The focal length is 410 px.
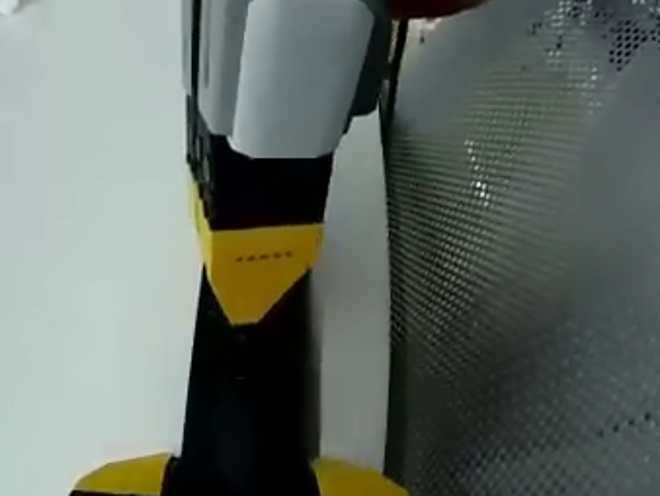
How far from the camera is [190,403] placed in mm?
122

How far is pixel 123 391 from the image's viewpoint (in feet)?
0.396

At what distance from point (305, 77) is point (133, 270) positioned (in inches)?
4.67

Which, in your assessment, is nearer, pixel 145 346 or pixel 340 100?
pixel 340 100

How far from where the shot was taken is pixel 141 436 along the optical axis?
11.3 cm

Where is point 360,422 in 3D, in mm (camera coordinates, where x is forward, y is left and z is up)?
(134, -12, -60)

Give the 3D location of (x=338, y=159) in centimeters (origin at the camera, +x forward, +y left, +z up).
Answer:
(21.2, -0.5, 4.6)

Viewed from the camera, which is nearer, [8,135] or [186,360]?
[186,360]

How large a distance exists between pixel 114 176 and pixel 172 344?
0.094 meters

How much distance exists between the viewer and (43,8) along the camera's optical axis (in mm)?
321

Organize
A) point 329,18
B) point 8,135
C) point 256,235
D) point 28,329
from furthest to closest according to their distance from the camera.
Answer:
1. point 8,135
2. point 28,329
3. point 256,235
4. point 329,18

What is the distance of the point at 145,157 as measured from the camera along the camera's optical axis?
7.39 inches

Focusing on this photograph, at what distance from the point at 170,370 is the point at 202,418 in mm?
22

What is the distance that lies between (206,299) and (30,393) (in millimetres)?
75

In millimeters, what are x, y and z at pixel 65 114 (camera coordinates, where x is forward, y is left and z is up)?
(203, 156, 83)

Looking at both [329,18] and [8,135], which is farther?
[8,135]

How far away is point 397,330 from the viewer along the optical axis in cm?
16.9

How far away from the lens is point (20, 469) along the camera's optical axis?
9.4cm

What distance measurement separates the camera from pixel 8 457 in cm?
9.5

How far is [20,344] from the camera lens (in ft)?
0.393

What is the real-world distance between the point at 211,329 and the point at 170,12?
315mm

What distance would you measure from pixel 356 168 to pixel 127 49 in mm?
201

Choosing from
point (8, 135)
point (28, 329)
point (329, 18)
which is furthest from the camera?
point (8, 135)
